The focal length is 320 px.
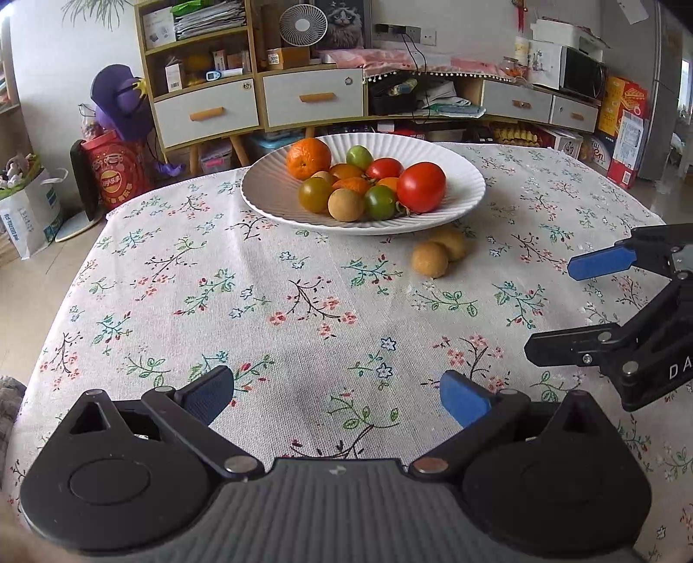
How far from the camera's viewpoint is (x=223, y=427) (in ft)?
0.483

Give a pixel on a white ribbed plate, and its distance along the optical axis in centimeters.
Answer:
[269,190], 26.5 centimeters

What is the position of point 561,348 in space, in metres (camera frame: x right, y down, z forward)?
(0.106, 0.025, 0.124)

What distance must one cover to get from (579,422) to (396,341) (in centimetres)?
12.2

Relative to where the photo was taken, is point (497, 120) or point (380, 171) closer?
point (380, 171)

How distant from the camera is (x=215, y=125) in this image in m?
0.964

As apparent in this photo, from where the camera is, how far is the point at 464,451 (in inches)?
2.49

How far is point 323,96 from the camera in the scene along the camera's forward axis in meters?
0.987

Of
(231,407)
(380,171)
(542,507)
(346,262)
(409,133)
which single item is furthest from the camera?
(409,133)

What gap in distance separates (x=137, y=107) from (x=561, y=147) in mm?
1987

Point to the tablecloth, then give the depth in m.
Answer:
[302,312], 0.204 m

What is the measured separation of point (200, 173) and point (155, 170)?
231 millimetres

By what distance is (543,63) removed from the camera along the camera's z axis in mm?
1054

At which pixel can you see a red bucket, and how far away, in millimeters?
[113, 166], 946 millimeters

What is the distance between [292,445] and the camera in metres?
0.140

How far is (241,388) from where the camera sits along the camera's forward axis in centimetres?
16.4

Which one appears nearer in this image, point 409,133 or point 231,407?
point 231,407

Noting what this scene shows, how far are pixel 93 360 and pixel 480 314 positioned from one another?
26.5 cm

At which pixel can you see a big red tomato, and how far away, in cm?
[421,186], 21.5 cm

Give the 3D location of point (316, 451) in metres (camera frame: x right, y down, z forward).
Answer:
(-0.009, 0.072, 0.138)

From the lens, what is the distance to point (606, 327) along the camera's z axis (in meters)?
0.103

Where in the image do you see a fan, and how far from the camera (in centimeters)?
[302,25], 87.2 centimeters
